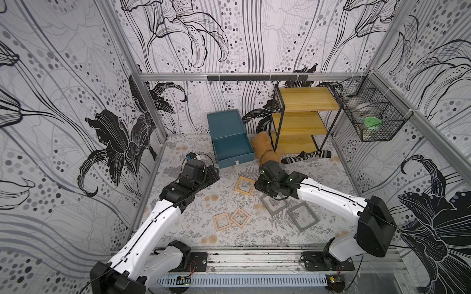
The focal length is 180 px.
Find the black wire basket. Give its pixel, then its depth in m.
(377, 113), 0.905 m
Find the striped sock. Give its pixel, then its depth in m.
(302, 155), 1.099 m
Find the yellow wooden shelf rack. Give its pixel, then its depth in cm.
(302, 119), 108.5 cm
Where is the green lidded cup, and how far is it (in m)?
(371, 128), 0.822 m
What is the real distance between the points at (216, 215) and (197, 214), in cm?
10.2
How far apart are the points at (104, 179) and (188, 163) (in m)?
0.445
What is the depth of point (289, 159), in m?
1.065
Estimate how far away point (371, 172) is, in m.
0.945
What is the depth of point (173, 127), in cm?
123.0
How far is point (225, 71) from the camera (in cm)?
93.5
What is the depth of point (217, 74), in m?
0.930
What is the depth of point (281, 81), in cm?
98.1
